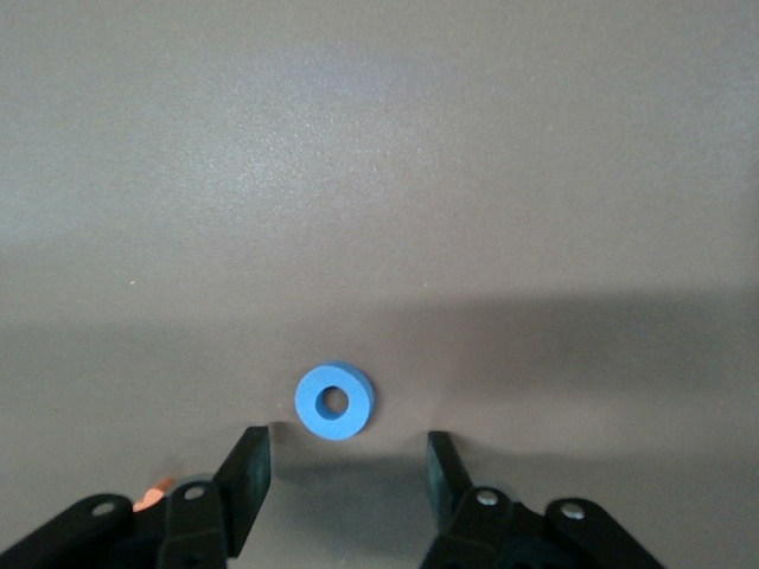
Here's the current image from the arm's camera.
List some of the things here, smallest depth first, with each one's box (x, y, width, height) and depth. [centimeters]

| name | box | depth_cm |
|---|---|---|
| blue ring | [294, 362, 81, 78] | 15.1 |
| orange object | [133, 477, 43, 35] | 16.3 |

